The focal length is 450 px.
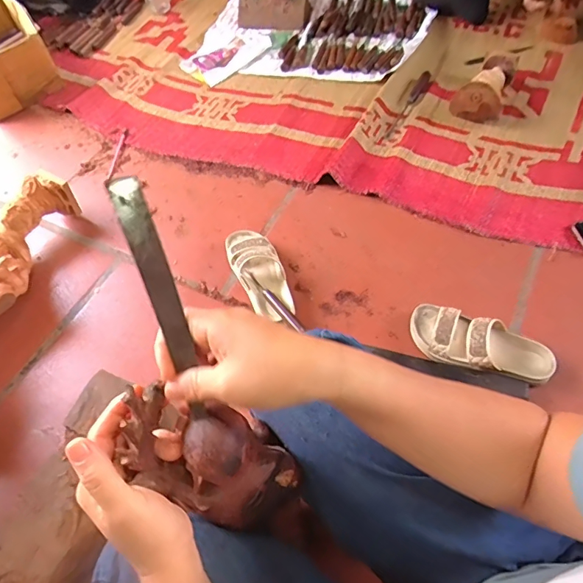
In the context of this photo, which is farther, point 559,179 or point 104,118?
point 104,118

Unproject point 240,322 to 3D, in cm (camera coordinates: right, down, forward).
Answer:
(-3.3, 2.0, 29.4)

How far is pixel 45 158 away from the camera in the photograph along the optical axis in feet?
3.728

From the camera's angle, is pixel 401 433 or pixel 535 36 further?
pixel 535 36

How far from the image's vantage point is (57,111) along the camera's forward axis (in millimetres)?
1210

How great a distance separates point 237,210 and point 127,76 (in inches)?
23.84

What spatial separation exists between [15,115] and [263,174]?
2.414 feet

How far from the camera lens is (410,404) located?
12.04 inches

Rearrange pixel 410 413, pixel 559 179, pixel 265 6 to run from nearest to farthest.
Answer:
pixel 410 413 → pixel 559 179 → pixel 265 6

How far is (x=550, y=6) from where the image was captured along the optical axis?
1083 millimetres

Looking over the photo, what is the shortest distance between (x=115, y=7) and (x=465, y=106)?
119.0 cm

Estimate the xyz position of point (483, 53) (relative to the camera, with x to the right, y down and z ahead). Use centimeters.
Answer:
(50.6, -62.6, 118.7)

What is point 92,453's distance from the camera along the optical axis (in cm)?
29.6

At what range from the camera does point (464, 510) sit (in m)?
0.382

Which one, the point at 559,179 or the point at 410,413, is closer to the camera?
the point at 410,413

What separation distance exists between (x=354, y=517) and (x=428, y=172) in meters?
0.773

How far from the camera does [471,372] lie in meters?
0.722

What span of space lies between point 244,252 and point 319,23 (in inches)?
32.60

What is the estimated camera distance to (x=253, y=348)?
11.14 inches

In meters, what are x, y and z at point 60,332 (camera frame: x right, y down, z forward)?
(-0.444, 0.079, 0.868)

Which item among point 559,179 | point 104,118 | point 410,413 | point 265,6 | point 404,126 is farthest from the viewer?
point 265,6

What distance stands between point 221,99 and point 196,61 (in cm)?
19.0

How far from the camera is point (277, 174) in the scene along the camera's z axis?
1.025 m
